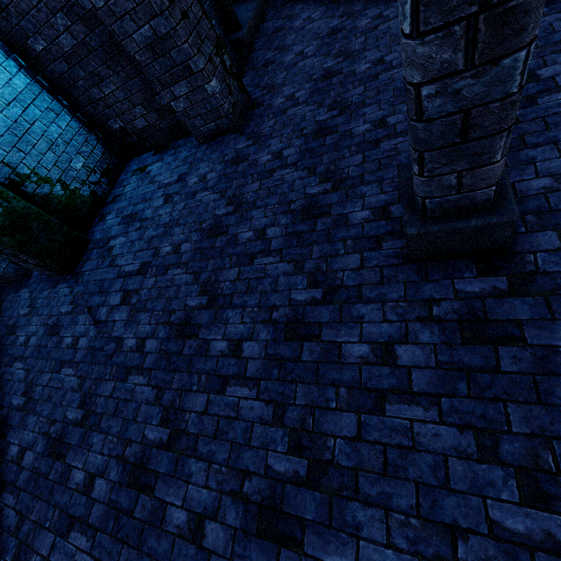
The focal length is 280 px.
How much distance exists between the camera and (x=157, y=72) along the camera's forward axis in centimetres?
455

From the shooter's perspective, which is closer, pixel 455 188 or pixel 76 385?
pixel 455 188

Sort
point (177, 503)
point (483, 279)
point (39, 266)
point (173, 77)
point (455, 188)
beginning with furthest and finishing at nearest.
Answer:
point (39, 266) > point (173, 77) > point (177, 503) > point (483, 279) > point (455, 188)

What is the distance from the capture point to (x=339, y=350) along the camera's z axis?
8.20ft

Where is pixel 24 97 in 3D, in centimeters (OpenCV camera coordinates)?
(-473, -337, 518)

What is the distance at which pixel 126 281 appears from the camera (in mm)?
4516

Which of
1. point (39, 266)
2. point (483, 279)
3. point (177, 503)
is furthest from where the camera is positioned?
point (39, 266)

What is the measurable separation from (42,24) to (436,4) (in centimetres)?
653

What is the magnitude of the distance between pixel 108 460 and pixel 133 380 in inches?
32.3

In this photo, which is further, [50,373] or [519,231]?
[50,373]

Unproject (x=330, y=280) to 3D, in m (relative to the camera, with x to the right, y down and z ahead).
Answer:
(0.51, 0.00, 2.88)

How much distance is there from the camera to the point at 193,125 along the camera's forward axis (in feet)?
17.4

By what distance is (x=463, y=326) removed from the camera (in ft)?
7.12

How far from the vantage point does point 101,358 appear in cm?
387

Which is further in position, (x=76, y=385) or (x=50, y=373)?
(x=50, y=373)

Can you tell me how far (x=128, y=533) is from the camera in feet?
8.36

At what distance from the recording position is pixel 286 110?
484cm

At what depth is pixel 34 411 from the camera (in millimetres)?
3955

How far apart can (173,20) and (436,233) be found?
460cm

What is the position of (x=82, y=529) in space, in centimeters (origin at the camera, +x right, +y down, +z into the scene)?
(-195, 246, 276)

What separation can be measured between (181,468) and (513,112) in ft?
11.7

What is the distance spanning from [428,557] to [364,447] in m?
0.64

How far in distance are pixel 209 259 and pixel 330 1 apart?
6730mm
